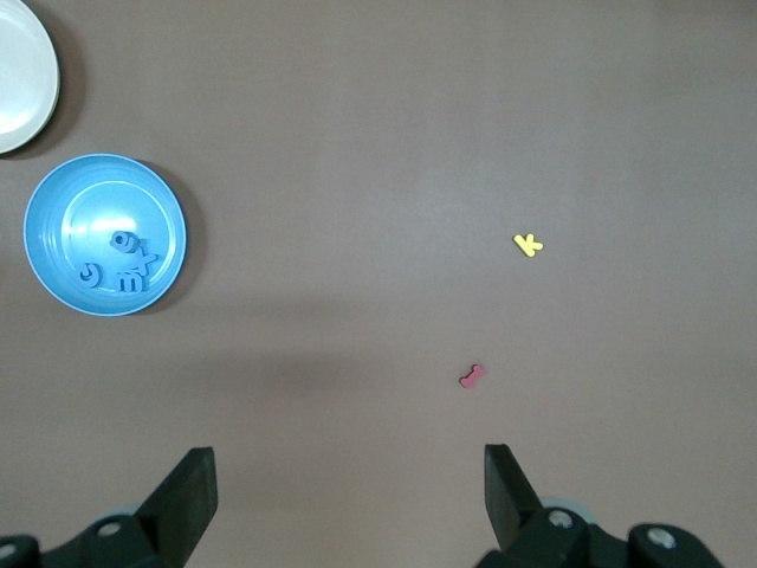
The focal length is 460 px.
**Question:** Grasp planning: width of the blue plate? [centimetres]
**Answer:** Just about 19.4 centimetres.

**Question:** distance camera the blue plate
[centimetres]
**Answer:** Somewhere near 57.5 centimetres.

